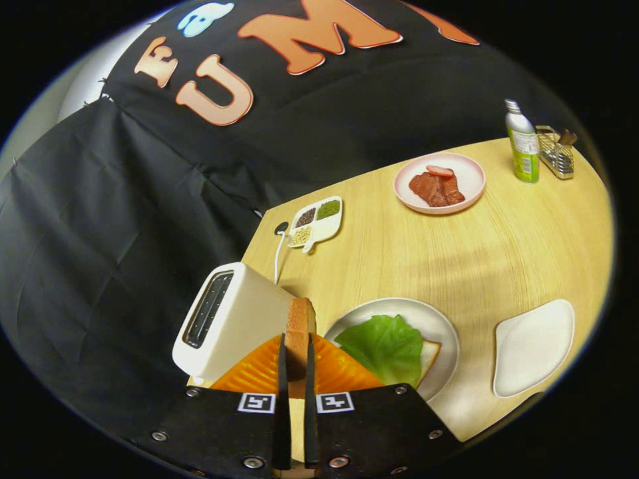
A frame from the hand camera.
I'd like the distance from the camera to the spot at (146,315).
Approximately 64.8 cm.

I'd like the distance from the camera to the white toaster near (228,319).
Approximately 25.1 cm.

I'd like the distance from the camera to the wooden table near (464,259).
Approximately 28.2 cm.

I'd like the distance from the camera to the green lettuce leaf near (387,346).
Approximately 23.7 cm.

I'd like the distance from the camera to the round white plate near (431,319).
Approximately 23.7 cm.

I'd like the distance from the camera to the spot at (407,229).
Approximately 39.4 cm.

